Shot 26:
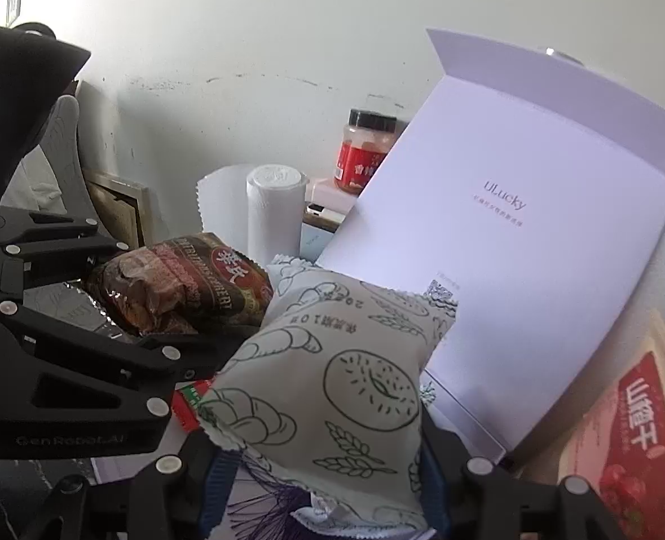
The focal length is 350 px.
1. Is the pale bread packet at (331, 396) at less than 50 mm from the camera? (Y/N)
N
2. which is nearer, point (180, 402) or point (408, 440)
point (408, 440)
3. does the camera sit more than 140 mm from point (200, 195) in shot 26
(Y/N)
Y
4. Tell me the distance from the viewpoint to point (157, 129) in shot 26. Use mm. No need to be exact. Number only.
664
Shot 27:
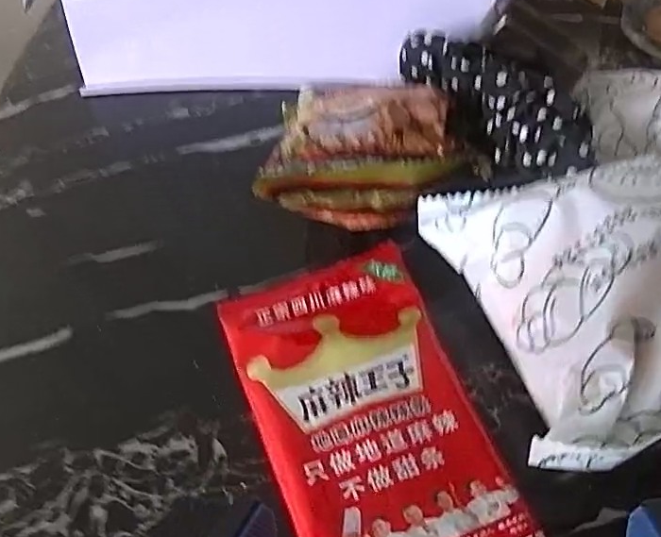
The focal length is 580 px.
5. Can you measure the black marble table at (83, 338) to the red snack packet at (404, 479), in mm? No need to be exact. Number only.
121
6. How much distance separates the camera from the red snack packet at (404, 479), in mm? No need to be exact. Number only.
134
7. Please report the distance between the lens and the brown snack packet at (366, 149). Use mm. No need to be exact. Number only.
170
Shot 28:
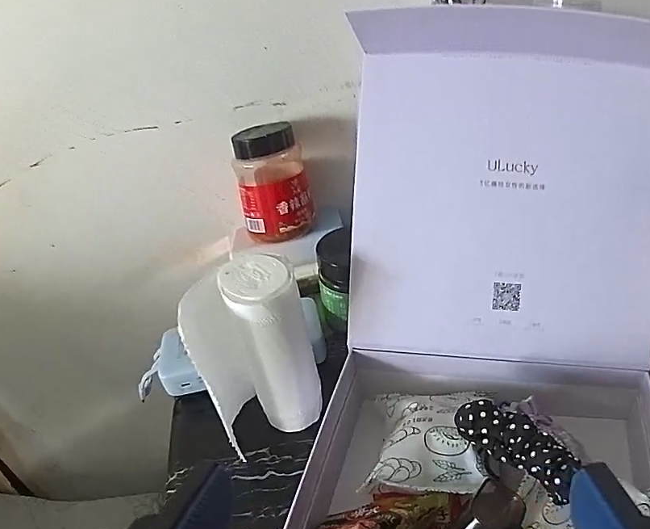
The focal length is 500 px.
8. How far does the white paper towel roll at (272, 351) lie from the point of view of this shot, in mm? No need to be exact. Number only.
336
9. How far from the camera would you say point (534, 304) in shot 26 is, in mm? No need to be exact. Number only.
199
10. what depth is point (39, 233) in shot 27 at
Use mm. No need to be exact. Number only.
228
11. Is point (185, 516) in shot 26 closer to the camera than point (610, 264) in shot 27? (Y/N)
Y
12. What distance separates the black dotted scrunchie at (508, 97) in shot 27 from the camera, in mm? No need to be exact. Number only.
185
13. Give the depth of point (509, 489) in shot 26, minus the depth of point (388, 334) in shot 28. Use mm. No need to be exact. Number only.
-301
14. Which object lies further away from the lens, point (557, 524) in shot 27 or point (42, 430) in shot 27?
point (42, 430) in shot 27
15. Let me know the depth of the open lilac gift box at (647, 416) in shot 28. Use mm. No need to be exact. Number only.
277
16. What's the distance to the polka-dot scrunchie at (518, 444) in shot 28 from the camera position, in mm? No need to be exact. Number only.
250
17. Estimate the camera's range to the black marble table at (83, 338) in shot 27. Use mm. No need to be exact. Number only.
188
